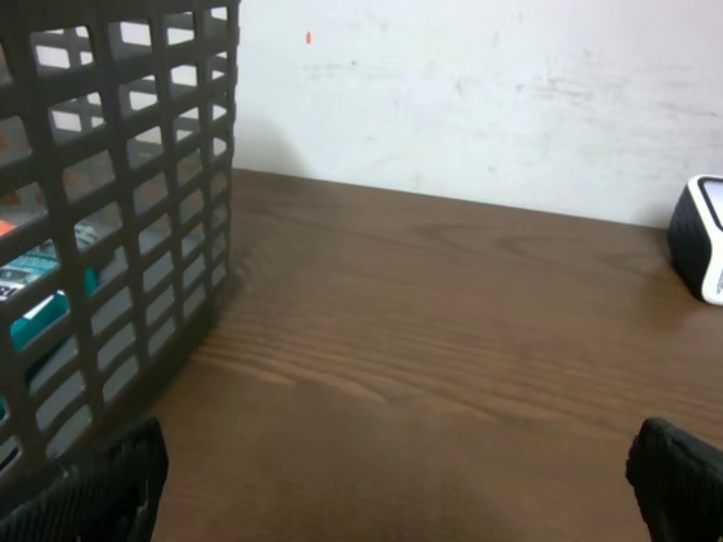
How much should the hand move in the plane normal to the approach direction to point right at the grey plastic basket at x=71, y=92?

left 10.9 cm / up 5.5 cm

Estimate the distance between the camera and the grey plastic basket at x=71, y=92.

16.4 cm

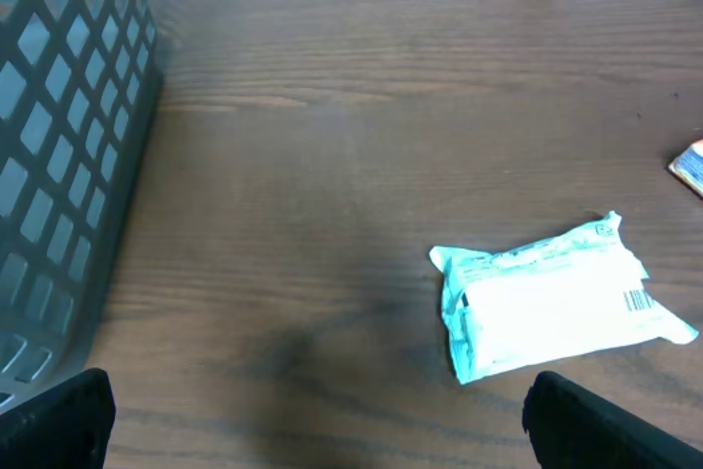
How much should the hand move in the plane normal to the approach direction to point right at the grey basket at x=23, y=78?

left 13.5 cm / up 5.2 cm

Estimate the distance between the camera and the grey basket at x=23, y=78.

19.9 cm

